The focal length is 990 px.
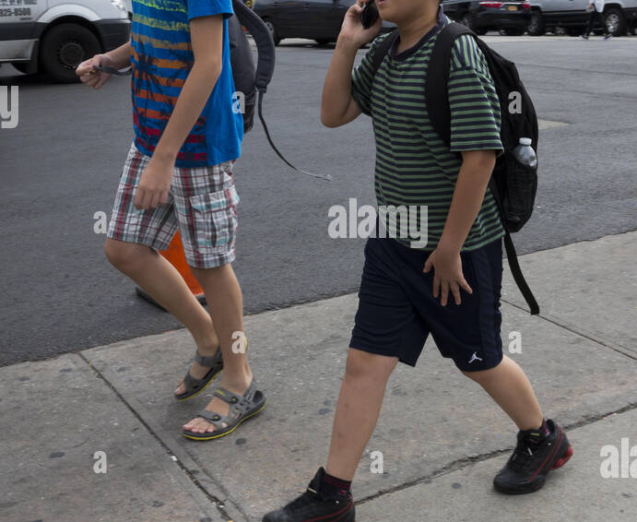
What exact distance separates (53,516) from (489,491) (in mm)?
1363

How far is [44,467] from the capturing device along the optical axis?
338 cm

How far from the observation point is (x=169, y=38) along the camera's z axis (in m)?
3.39

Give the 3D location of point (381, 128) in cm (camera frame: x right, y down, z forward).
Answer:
(18, -38, 285)

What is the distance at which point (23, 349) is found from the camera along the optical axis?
4436 millimetres

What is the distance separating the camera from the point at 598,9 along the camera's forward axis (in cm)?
2399

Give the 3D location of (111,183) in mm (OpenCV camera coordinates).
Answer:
(-1584, -596, 7676)

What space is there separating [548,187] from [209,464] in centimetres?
433

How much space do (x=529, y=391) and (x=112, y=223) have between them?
161cm

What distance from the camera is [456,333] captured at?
2.84 meters

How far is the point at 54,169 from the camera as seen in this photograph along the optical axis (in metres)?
8.26

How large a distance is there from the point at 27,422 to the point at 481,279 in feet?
6.13

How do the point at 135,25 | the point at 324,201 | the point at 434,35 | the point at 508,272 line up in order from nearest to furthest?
1. the point at 434,35
2. the point at 135,25
3. the point at 508,272
4. the point at 324,201

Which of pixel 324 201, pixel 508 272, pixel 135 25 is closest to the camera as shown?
pixel 135 25

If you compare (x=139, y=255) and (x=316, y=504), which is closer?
(x=316, y=504)

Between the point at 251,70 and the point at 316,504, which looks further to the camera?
the point at 251,70

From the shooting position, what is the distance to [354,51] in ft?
9.04

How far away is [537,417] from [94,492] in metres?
1.44

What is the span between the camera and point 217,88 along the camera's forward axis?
3506mm

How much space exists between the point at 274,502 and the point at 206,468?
338 mm

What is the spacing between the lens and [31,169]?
8287 millimetres

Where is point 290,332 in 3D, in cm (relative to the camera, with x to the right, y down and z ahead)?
(-13, 33, 455)

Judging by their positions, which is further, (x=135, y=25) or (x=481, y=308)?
(x=135, y=25)
